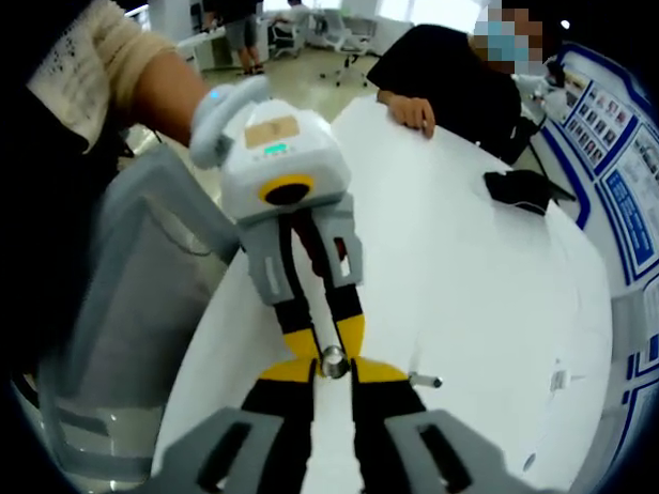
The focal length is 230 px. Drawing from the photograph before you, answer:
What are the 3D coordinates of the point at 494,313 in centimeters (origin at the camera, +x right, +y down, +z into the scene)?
(24.2, 9.7, 25.5)

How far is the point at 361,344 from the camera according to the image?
0.149m

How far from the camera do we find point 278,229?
14.9 centimetres

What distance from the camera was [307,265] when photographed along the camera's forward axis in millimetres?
266

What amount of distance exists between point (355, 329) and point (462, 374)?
193mm

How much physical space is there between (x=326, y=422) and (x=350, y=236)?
0.642 ft

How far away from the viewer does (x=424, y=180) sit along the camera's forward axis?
0.358 meters

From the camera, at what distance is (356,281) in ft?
0.493

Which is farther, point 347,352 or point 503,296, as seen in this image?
point 503,296

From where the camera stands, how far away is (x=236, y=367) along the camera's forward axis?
20.4cm

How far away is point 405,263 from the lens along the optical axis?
28.0cm

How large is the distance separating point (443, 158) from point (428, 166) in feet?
0.198

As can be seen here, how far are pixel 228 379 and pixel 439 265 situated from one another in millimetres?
299

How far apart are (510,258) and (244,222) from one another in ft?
1.347

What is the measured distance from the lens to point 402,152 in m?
0.388

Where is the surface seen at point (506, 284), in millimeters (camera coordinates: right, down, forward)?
(286, 60, 278)

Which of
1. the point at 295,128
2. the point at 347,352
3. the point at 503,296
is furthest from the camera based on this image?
the point at 503,296

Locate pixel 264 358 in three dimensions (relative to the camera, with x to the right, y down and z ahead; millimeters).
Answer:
(-69, 118, 212)

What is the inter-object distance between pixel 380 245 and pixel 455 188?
0.685 ft

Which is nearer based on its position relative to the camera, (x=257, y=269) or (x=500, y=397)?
(x=257, y=269)

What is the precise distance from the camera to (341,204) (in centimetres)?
15.0

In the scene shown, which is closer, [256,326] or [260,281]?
[260,281]

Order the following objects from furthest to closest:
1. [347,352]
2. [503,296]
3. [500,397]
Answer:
[503,296] > [500,397] > [347,352]
